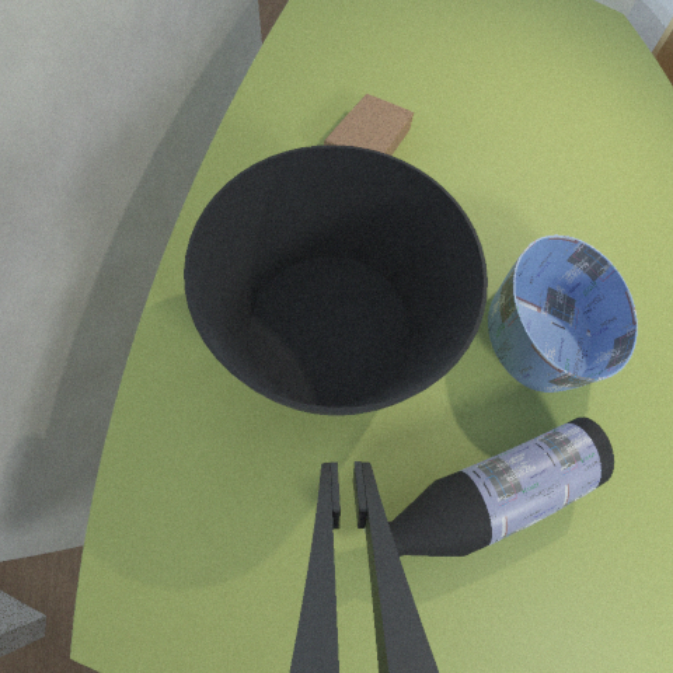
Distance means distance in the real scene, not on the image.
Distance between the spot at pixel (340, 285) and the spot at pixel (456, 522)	20.5 centimetres
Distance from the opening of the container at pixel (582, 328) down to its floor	6.2 centimetres
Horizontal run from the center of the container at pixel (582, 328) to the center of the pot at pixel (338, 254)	19.2 centimetres
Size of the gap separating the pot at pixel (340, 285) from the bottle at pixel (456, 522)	6.7 centimetres
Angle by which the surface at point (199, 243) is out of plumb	7 deg
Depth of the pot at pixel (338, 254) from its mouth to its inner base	11.1 centimetres
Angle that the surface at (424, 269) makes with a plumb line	12 deg
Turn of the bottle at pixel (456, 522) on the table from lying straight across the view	18 deg
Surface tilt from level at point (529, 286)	0 deg
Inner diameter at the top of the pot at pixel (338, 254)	16.9 centimetres
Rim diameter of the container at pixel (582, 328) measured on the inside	12.0 centimetres
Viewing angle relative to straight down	20 deg
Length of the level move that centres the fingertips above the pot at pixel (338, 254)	11.6 centimetres
